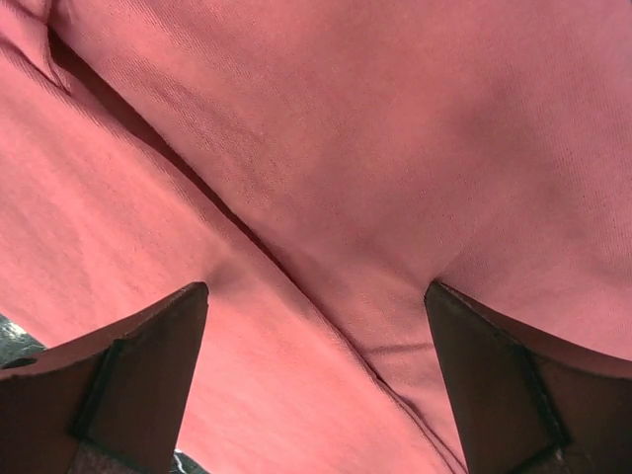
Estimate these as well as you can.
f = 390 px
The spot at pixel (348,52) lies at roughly 4.3 inches from the camera.
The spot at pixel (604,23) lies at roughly 4.0 inches from the camera.
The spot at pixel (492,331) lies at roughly 3.8 inches from the camera.
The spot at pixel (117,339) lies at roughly 3.6 inches from the camera.
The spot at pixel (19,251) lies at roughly 5.8 inches from the camera.
